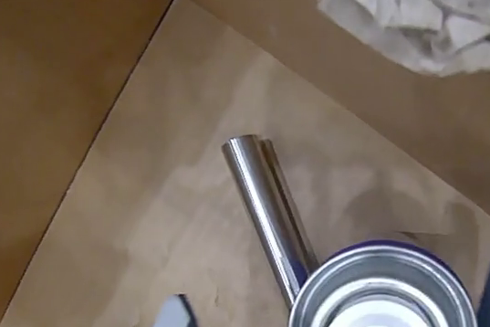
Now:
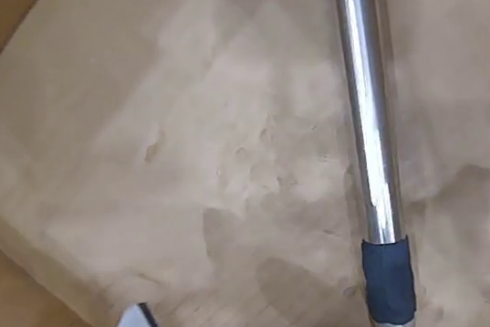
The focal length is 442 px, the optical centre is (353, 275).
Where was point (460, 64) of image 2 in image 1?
[355, 211]
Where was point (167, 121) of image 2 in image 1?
[143, 303]
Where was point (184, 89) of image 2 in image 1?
[152, 276]
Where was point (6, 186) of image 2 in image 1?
out of view
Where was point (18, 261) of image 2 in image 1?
out of view
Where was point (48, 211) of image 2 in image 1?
out of view
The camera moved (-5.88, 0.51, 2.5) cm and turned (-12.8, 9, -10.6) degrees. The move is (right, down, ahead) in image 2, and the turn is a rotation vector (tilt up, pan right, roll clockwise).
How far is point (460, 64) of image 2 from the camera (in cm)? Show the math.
Match in image 1: (355, 211)
Lens distortion: too large to triangulate
Depth by eye ≈ 15.7 cm
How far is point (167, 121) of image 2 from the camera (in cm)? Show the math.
Match in image 1: (143, 303)
Lens distortion: small
Corrected for the turn = (143, 303) rotated by (12.8, -9, 10.6) degrees = (52, 151)
Parallax in x = 52 - 167 = -115 px
Pixels from centre = 52 - 353 = -301 px
Depth = (focal length * move right - pixels from centre * move ahead) / parallax = (442 * (-5.88) - (-301) * 2.5) / (-115) = (-2598.96 - (-752.5)) / (-115) = -1846.46 / (-115) = 16.1 cm
